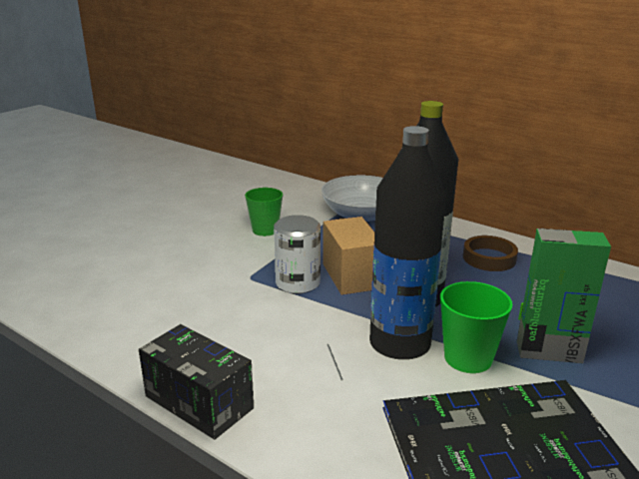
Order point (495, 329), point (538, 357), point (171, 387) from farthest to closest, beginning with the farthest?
point (538, 357), point (495, 329), point (171, 387)

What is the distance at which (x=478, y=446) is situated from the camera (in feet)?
2.294

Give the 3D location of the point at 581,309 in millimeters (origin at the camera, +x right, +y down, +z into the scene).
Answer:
(341, 92, 813)

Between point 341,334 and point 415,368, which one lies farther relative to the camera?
point 341,334

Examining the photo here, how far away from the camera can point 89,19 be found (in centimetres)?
208.4

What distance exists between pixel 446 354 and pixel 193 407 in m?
0.342

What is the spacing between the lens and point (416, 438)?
710 mm

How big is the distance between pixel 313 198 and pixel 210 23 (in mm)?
722

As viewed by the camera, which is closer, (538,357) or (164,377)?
(164,377)

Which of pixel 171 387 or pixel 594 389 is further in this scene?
pixel 594 389

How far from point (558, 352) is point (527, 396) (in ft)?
0.350

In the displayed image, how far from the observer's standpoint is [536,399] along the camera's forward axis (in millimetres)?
769

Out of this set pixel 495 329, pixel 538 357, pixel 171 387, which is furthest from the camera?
pixel 538 357

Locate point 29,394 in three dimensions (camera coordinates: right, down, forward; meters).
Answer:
(-0.915, 0.490, 1.972)

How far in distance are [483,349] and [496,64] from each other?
74.9cm

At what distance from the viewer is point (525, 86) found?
130.6 centimetres

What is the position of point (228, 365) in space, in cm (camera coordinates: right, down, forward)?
(-10.6, 14.7, 72.5)

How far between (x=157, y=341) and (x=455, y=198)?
3.055 ft

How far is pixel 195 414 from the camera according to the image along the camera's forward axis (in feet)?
2.387

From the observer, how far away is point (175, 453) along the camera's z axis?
1.755 metres

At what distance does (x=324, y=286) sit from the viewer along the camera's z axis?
3.371 feet

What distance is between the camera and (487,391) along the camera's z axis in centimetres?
78.2

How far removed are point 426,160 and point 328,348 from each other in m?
0.299
